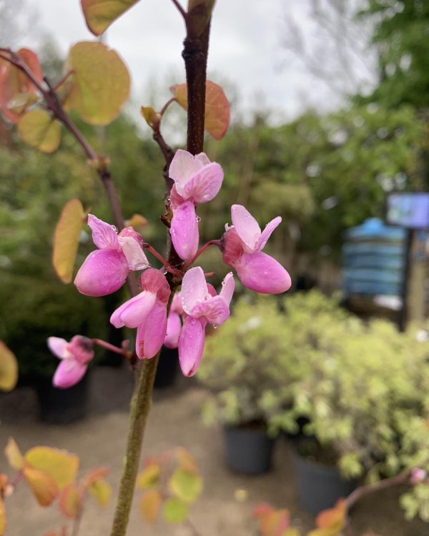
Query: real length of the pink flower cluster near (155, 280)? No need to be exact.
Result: about 0.04m
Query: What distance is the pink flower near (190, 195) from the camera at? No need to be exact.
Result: about 0.11m
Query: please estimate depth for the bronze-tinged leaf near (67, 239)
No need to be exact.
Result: about 0.13m
